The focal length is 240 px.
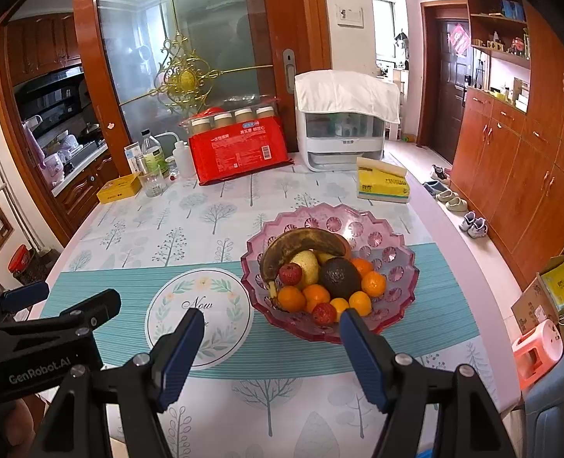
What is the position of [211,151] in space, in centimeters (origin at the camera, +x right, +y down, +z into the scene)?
(-20.5, -23.0, 65.2)

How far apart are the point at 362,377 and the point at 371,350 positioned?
0.046ft

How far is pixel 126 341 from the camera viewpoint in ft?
1.059

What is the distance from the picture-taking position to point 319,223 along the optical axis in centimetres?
45.5

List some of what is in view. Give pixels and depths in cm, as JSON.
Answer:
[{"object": "yellow tissue pack", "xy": [383, 183], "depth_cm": 54.6}, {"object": "dark avocado", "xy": [339, 278], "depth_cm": 32.9}, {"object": "yellow box", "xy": [119, 189], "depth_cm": 70.8}, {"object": "pale pear", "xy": [307, 266], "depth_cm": 34.5}, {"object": "red pack", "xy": [240, 152], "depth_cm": 67.5}, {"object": "white machine", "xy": [340, 137], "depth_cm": 62.3}]

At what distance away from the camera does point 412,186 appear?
24.50 inches

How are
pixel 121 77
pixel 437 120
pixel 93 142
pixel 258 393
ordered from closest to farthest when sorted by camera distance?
pixel 258 393
pixel 121 77
pixel 93 142
pixel 437 120

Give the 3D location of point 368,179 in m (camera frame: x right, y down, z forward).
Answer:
(0.217, -0.125, 0.561)

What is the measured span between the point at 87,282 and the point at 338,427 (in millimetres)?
614

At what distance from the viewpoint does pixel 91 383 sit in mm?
53

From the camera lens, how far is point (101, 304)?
0.109 m

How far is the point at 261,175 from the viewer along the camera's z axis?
2.340 ft

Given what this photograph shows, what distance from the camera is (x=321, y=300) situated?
32.1cm

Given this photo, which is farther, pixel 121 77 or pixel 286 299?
pixel 121 77

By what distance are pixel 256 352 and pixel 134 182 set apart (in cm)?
73.7

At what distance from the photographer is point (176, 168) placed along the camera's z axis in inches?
30.69

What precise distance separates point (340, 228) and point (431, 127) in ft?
10.874

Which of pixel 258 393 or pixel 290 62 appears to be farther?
pixel 290 62
